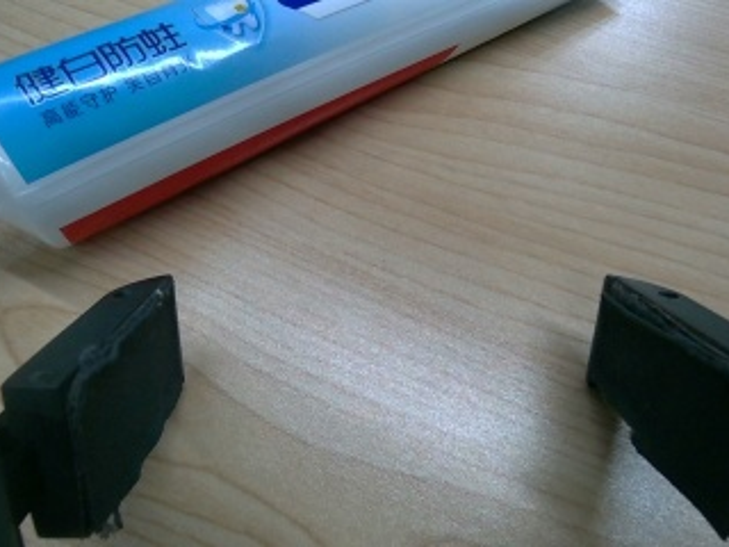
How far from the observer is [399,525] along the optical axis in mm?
91

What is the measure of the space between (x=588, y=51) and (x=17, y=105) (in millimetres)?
151

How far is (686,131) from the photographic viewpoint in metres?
0.138

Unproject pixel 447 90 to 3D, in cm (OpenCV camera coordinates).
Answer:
(2.4, -5.2, 14.3)

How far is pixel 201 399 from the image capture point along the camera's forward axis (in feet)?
0.329

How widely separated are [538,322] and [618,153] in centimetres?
5.6

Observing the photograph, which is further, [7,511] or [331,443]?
[331,443]

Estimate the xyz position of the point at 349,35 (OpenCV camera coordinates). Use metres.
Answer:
(-0.004, -0.056, 0.115)

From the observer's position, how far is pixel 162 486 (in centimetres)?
9.3

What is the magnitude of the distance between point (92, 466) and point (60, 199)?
5.7 centimetres

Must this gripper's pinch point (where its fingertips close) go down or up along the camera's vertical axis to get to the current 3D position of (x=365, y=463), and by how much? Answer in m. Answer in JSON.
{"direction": "down", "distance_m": 0.030}

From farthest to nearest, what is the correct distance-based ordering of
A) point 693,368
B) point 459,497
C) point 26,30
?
1. point 26,30
2. point 459,497
3. point 693,368

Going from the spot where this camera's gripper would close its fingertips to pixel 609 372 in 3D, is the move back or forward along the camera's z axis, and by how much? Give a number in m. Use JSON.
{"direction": "back", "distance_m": 0.028}

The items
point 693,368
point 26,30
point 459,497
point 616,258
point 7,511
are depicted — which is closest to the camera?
point 7,511

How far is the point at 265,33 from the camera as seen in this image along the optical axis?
0.106 metres

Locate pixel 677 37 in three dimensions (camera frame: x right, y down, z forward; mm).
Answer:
(96, -73, 156)

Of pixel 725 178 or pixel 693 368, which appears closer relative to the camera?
pixel 693 368

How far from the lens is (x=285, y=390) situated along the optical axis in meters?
0.102

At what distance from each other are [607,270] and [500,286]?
2.6 cm

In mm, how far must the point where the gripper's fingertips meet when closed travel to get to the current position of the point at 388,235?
17

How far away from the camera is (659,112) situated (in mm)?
141

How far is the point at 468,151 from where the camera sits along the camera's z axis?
0.132 meters

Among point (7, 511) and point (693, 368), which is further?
point (693, 368)

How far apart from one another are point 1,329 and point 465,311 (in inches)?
4.06

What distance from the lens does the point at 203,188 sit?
12.4 centimetres

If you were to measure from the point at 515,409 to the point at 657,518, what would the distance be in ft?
0.100

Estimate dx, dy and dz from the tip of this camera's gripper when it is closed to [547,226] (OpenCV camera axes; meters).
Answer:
(0.041, -0.018, 0.009)
